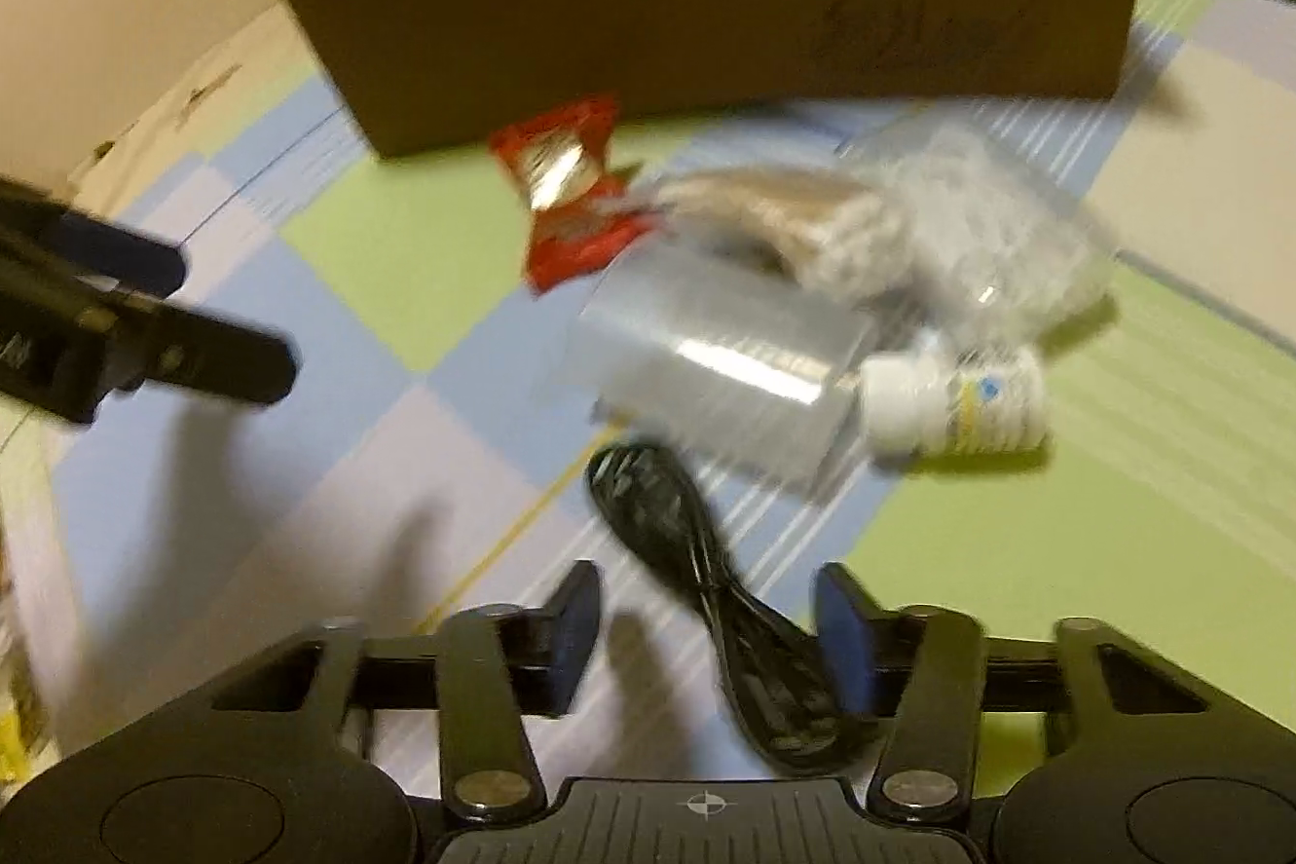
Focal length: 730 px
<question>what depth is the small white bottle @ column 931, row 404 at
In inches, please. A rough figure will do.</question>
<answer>About 7in.</answer>
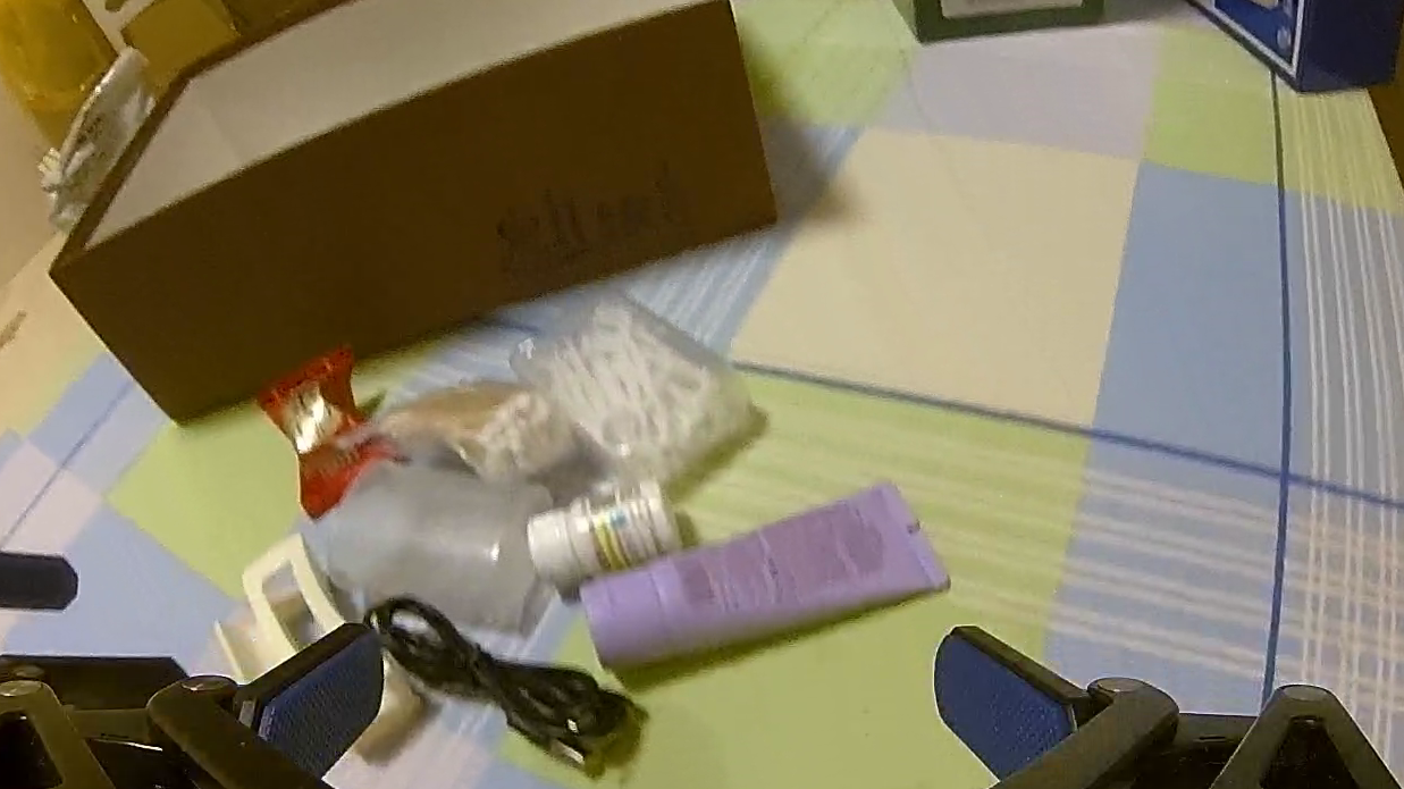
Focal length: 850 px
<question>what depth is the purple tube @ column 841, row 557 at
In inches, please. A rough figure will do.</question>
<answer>About 10in.</answer>
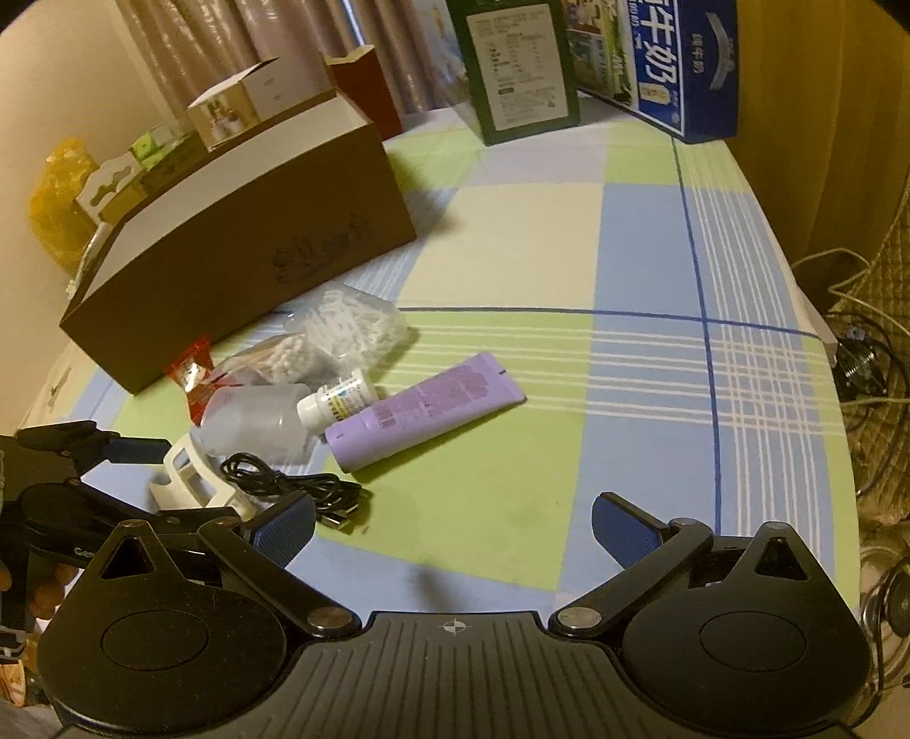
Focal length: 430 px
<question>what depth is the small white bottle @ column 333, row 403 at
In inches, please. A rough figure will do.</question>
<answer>About 10in.</answer>
